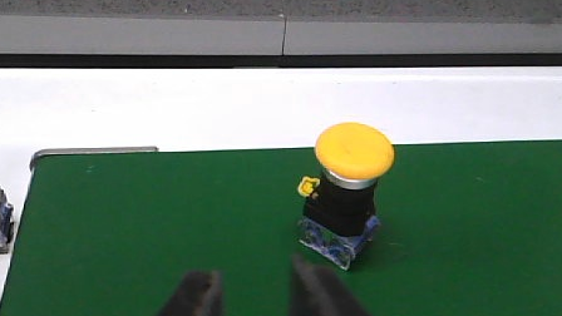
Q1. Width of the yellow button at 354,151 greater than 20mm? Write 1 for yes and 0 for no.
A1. 1

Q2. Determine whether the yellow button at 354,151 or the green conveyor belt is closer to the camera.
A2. yellow button

